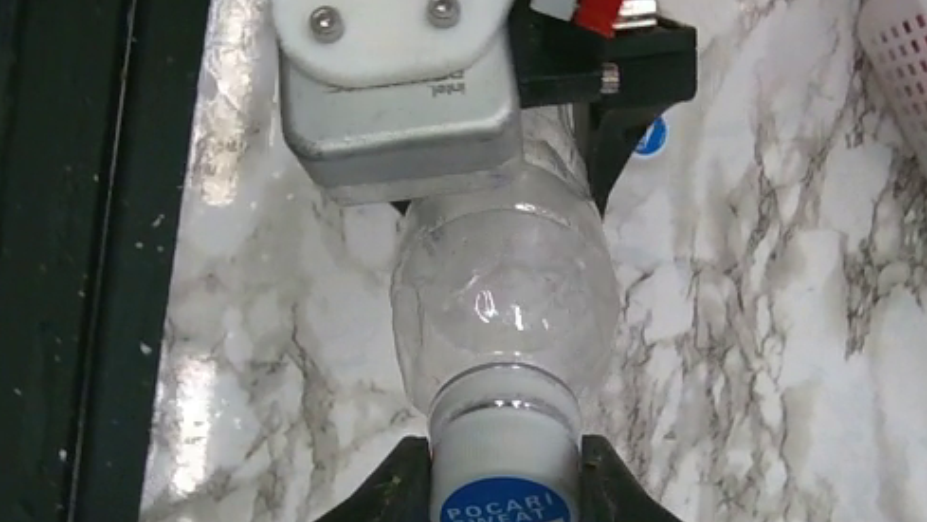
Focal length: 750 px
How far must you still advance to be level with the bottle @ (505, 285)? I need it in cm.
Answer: 4 centimeters
